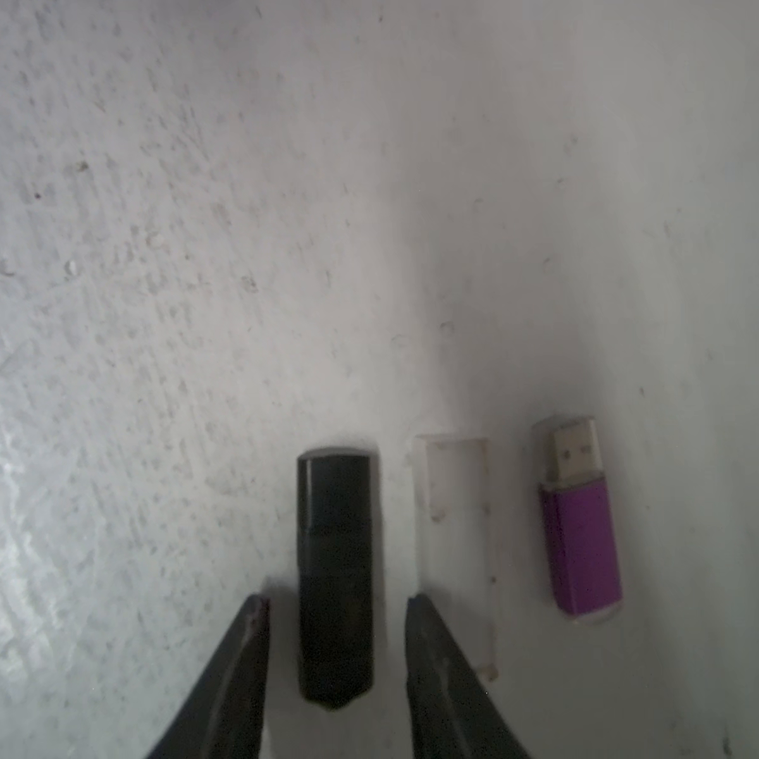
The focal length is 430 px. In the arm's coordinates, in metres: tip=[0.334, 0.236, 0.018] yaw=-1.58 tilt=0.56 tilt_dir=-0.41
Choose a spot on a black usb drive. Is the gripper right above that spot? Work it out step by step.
Black usb drive: pixel (334, 579)
Going straight down, the gripper lands at: (338, 619)
Gap right in the image ≈ -0.001 m
Gap up in the image ≈ 0.009 m
Image right, in the arm's axes = (cos(yaw), sin(yaw)) = (cos(-1.58), sin(-1.58)) = (-0.009, -1.000)
Image up, in the arm's axes = (-sin(yaw), cos(yaw)) = (1.000, -0.009)
Move = gap right × image right + gap up × image up = -0.001 × (-0.009, -1.000) + 0.009 × (1.000, -0.009) = (0.009, 0.001) m
Target = tip + move = (0.334, 0.236) + (0.009, 0.001) = (0.343, 0.237) m
Length of the move = √(0.009² + 0.001²) = 0.009 m
Lined up (within 0.02 m)? 0.009 < 0.02, so yes
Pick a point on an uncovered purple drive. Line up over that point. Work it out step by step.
Uncovered purple drive: pixel (580, 545)
Going straight down, the gripper lands at: (338, 619)
Gap right in the image ≈ 0.064 m
Gap up in the image ≈ 0.012 m
Image right, in the arm's axes = (cos(yaw), sin(yaw)) = (cos(-1.58), sin(-1.58)) = (-0.009, -1.000)
Image up, in the arm's axes = (-sin(yaw), cos(yaw)) = (1.000, -0.009)
Move = gap right × image right + gap up × image up = 0.064 × (-0.009, -1.000) + 0.012 × (1.000, -0.009) = (0.011, -0.064) m
Target = tip + move = (0.334, 0.236) + (0.011, -0.064) = (0.345, 0.172) m
Length of the move = √(0.011² + (-0.064)²) = 0.065 m
Lined up before the move (within 0.02 m)? 0.065 ≥ 0.02, so no
